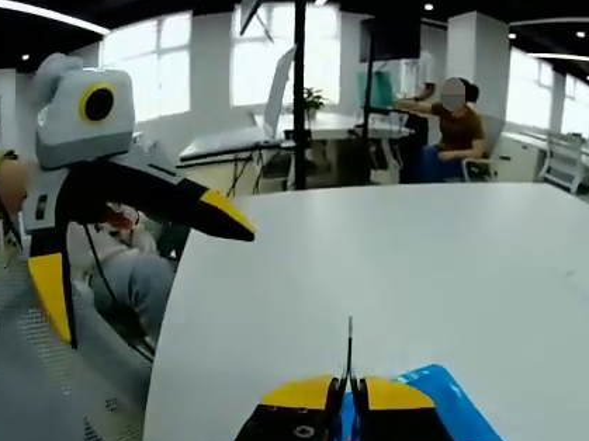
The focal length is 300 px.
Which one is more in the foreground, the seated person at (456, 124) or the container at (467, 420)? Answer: container
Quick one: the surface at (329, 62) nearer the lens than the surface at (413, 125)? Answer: nope
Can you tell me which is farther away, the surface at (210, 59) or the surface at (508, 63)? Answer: surface at (210, 59)
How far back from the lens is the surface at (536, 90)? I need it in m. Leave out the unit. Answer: 3.71
